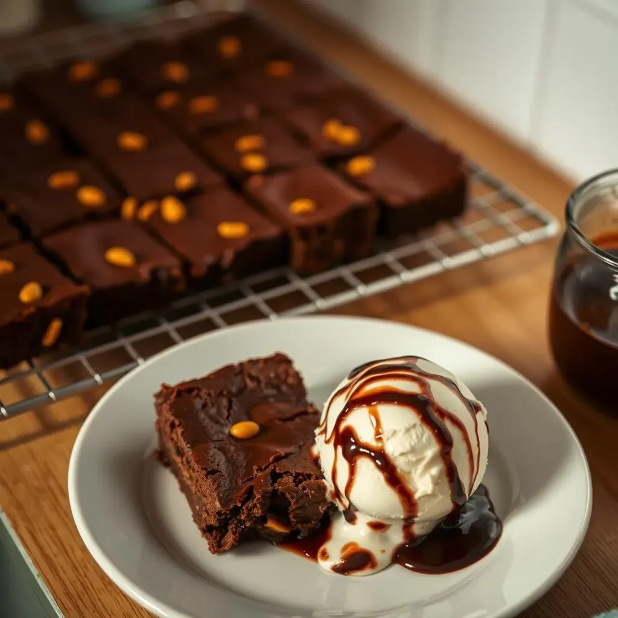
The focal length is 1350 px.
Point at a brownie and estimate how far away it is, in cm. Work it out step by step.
Location: (249, 465)
Edge pixels: (213, 372), (277, 541)
Span in pixels = √((277 - 213)² + (541 - 372)²) = 181 px
Physical span ≈ 6.6 cm
Distance = focal length × physical span / span in pixels = 1350 × 6.6 / 181 = 49.2 cm
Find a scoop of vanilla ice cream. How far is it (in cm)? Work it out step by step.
Location: (402, 442)
Edge pixels: (322, 414), (484, 470)
Span in pixels = √((484 - 322)² + (470 - 414)²) = 171 px
Physical span ≈ 6.0 cm
Distance = focal length × physical span / span in pixels = 1350 × 6.0 / 171 = 47.4 cm
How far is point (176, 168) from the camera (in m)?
0.647
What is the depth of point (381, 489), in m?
0.464
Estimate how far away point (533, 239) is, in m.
0.636
